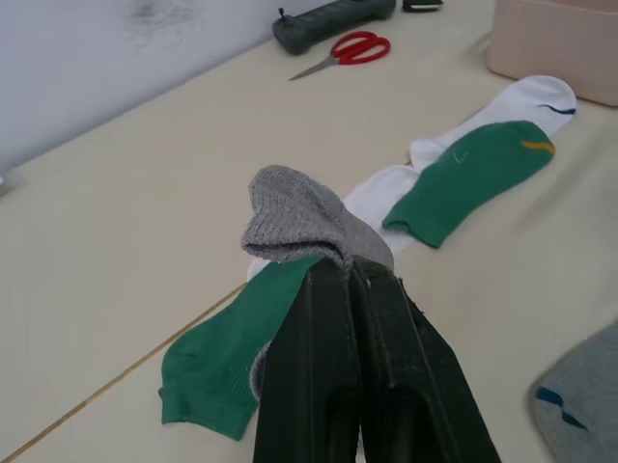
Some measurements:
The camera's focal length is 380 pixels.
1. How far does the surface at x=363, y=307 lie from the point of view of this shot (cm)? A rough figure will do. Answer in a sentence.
In this image, the depth of the surface at x=363, y=307 is roughly 7 cm.
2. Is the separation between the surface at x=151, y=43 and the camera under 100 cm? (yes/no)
Yes.
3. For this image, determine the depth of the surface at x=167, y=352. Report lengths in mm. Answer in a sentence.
The estimated depth of the surface at x=167, y=352 from the camera is 299 mm.
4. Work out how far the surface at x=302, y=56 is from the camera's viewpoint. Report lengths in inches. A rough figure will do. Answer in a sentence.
From the lens, the surface at x=302, y=56 is about 25 in away.
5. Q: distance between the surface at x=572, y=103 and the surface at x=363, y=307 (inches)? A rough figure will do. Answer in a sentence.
The vector from the surface at x=572, y=103 to the surface at x=363, y=307 has a length of 19 in.
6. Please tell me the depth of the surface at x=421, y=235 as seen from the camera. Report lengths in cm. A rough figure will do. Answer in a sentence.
The depth of the surface at x=421, y=235 is 34 cm.
